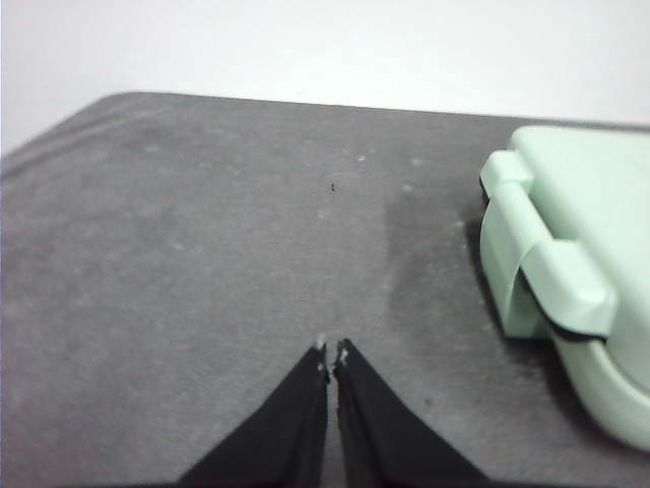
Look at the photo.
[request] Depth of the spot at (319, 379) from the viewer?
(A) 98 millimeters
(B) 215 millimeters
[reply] (A) 98 millimeters
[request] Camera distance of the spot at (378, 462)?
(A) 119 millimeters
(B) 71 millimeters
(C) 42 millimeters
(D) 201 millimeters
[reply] (B) 71 millimeters
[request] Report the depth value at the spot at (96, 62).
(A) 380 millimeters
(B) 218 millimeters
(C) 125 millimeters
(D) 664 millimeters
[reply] (D) 664 millimeters
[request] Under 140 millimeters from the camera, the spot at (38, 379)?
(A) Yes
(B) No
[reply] (B) No
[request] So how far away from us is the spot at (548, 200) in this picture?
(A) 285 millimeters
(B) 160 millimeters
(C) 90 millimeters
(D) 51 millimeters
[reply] (A) 285 millimeters
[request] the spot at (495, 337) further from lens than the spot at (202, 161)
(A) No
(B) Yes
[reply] (A) No
